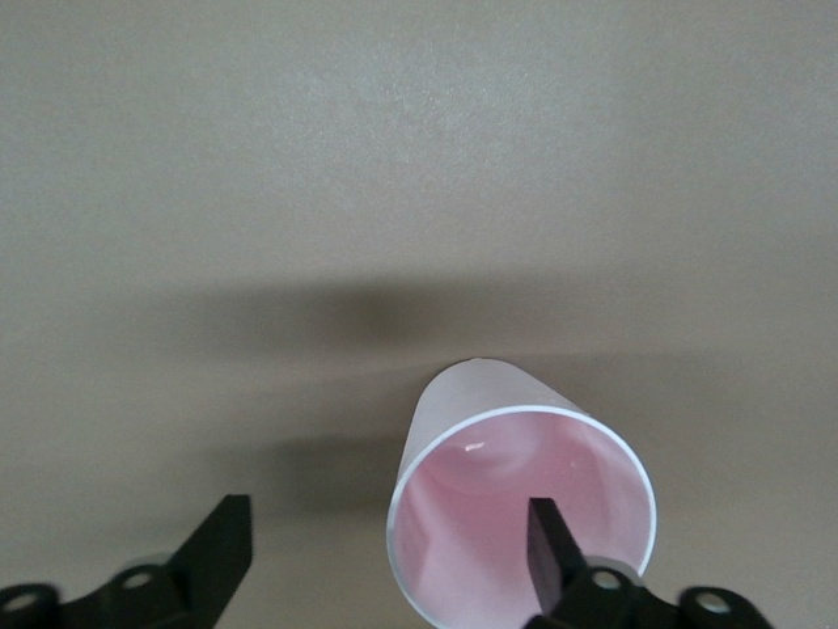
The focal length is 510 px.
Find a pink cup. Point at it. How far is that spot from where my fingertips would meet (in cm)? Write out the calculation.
Where the fingertips would meet: at (391, 512), depth ~ 16.4 cm
Pink cup: at (495, 439), depth ~ 22.0 cm
Ahead = object depth - fingertip depth = 22.0 - 16.4 = 5.6 cm
Right of the fingertips ~ 4.2 cm
Down from the fingertips ~ -1.1 cm
Straight-line distance = sqrt(ahead**2 + right**2 + down**2) = sqrt(5.6**2 + 4.2**2 + (-1.1)**2) = 7.1 cm
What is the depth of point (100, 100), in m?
0.184
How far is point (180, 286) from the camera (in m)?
0.200
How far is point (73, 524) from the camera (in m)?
0.219
